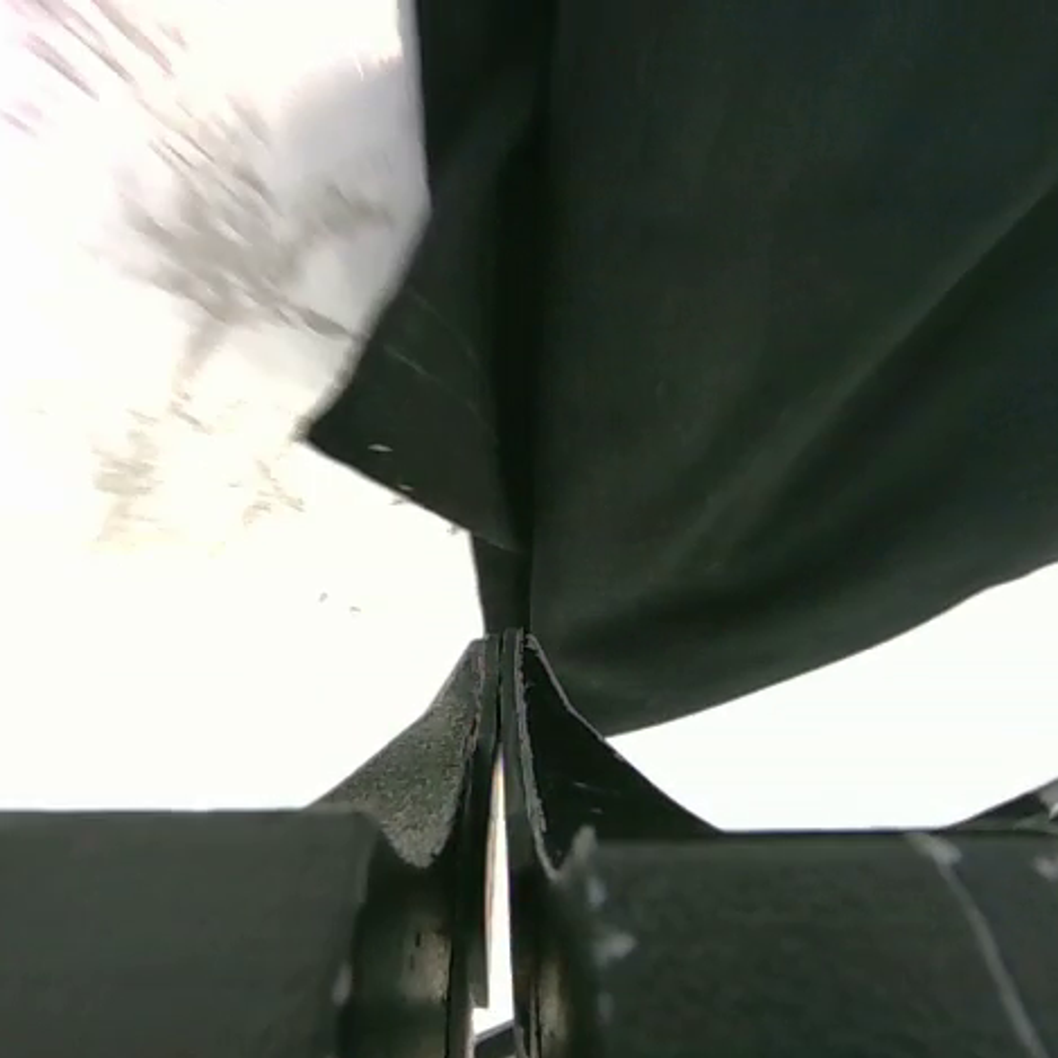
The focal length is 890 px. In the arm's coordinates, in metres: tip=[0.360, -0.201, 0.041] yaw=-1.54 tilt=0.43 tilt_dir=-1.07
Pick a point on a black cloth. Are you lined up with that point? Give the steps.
Black cloth: at (799, 328)
Going straight down, the gripper lands at: (435, 539)
Gap right in the image ≈ 0.065 m
Gap up in the image ≈ 0.039 m
Image right, in the arm's axes = (cos(yaw), sin(yaw)) = (cos(-1.54), sin(-1.54)) = (0.031, -1.000)
Image up, in the arm's axes = (-sin(yaw), cos(yaw)) = (1.000, 0.031)
Move = gap right × image right + gap up × image up = 0.065 × (0.031, -1.000) + 0.039 × (1.000, 0.031) = (0.041, -0.064) m
Target = tip + move = (0.360, -0.201) + (0.041, -0.064) = (0.401, -0.265) m
Distance to move = √(0.041² + (-0.064)²) = 0.076 m
Lined up (within 0.02 m)? 0.076 ≥ 0.02, so no
